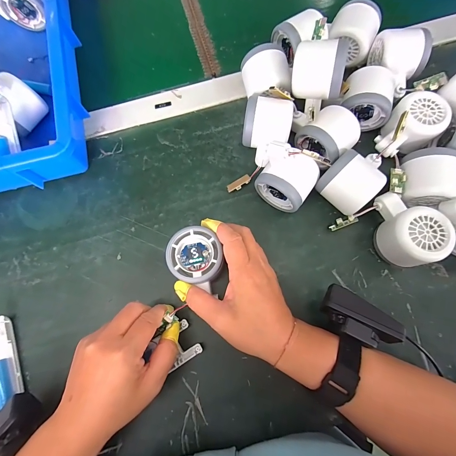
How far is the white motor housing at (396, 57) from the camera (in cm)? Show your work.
Edge pixels: (398, 28), (398, 98)
Physical span ≈ 9.0 cm
Span in the image = 98 − 28 = 70 px
Focal length ≈ 260 px
Distance from the camera = focal length × physical span / span in the image = 260 × 9.0 / 70 = 33.4 cm
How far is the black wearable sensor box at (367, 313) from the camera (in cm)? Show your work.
Edge pixels: (325, 294), (403, 341)
Physical span ≈ 8.6 cm
Span in the image = √((403 − 325)² + (341 − 294)²) = 91 px
Distance from the camera = focal length × physical span / span in the image = 260 × 8.6 / 91 = 24.6 cm
